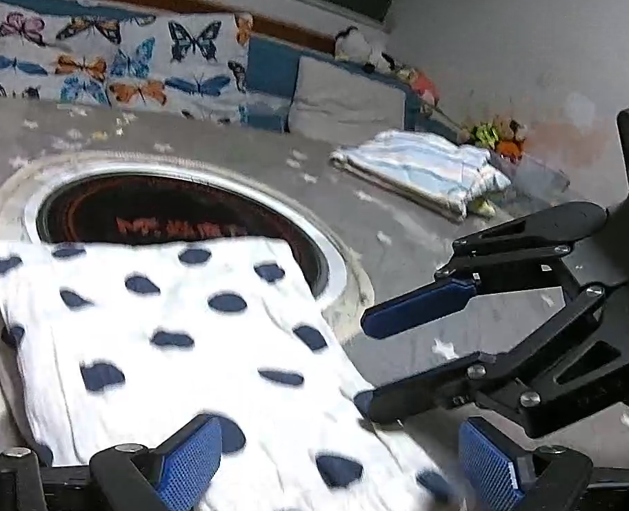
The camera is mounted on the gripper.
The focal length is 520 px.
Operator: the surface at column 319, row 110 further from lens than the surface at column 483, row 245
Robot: Yes
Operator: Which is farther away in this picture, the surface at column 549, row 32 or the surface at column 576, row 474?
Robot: The surface at column 549, row 32
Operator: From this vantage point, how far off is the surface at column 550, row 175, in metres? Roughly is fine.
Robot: Approximately 1.8 m
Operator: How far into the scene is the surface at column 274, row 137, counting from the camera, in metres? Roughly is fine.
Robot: Approximately 0.7 m
